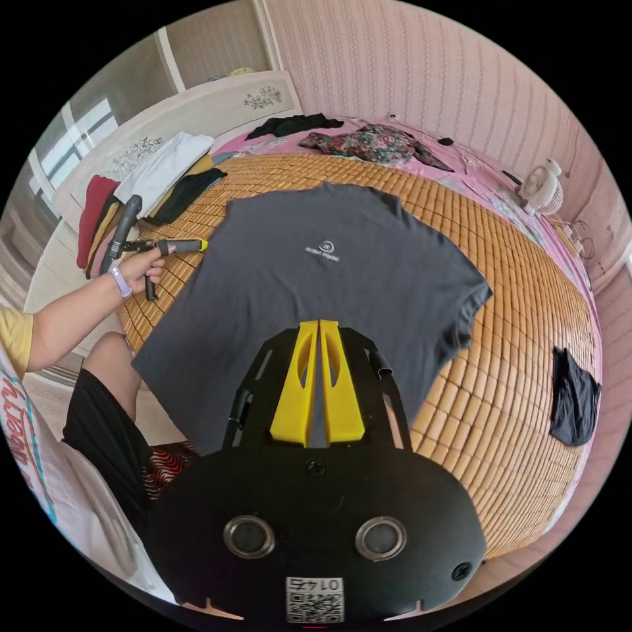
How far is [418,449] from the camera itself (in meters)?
0.170

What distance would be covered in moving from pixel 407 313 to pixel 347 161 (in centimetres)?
54.1

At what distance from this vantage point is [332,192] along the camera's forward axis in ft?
1.211

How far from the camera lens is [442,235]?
286 millimetres

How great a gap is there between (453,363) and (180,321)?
435mm

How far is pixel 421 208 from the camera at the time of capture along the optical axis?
0.326m

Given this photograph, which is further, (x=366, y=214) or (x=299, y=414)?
(x=366, y=214)

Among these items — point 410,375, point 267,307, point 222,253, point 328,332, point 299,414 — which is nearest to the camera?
point 299,414

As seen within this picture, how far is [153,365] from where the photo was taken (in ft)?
0.841

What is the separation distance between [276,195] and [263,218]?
9.7 cm

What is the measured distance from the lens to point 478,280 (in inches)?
9.53

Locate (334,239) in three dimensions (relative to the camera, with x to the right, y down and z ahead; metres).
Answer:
(0.036, -0.147, 0.309)

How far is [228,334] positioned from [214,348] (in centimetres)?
3.0

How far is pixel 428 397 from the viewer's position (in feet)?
0.632

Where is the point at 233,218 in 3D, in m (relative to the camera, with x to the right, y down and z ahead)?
(-0.189, -0.241, 0.370)

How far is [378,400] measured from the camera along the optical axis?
0.068 meters

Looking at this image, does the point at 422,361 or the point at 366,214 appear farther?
the point at 366,214

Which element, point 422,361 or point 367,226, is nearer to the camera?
point 422,361

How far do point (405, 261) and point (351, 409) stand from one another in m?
0.286

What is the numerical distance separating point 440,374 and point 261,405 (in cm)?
23.0

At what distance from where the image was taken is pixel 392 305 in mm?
247

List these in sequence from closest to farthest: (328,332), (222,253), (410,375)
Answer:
(328,332) → (410,375) → (222,253)

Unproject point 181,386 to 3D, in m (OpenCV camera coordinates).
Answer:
(-0.208, 0.100, 0.236)
